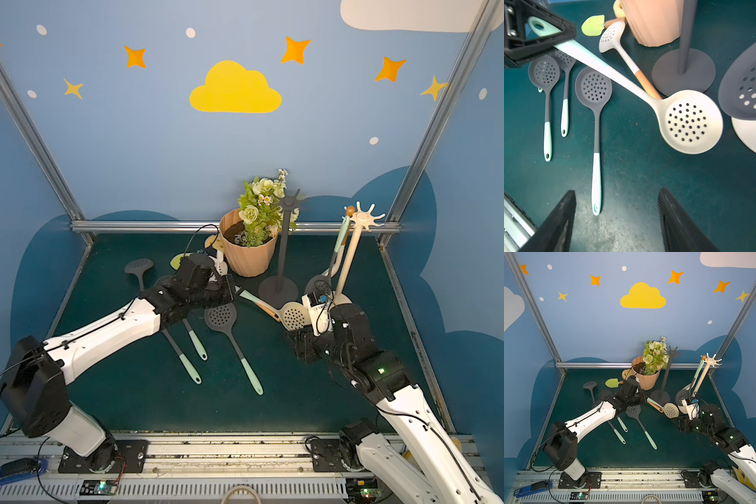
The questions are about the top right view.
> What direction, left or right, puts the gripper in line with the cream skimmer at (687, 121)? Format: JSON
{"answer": "right"}
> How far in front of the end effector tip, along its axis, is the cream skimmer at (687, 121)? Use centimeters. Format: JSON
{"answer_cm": 16.8}
